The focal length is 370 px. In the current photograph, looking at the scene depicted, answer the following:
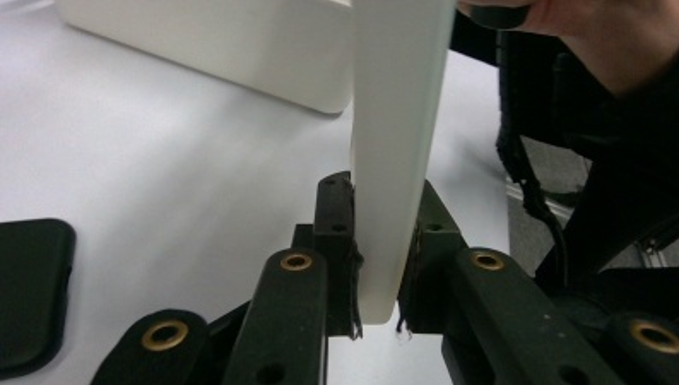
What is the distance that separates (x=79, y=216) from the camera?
0.202 metres

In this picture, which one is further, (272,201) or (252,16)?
(252,16)

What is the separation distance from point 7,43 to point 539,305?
0.395 meters

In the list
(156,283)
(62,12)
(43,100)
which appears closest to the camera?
(156,283)

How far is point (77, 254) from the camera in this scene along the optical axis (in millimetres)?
187

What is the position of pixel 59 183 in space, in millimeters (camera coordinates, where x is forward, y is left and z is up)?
(212, 164, 5)

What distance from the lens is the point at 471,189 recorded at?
296mm

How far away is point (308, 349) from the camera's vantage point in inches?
2.08

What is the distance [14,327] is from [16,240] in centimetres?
4.6

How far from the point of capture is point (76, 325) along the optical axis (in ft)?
0.541

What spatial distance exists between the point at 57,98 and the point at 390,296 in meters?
0.289

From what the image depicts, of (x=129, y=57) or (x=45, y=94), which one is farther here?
(x=129, y=57)

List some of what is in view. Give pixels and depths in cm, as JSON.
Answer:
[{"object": "case", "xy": [395, 141], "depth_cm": 6.4}]

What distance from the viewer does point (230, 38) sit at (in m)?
0.281

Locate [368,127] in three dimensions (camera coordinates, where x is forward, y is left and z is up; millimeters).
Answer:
(63, -5, 11)

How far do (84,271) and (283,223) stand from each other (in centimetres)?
10.6

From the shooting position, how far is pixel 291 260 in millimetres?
75

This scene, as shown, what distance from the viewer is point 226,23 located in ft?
0.893
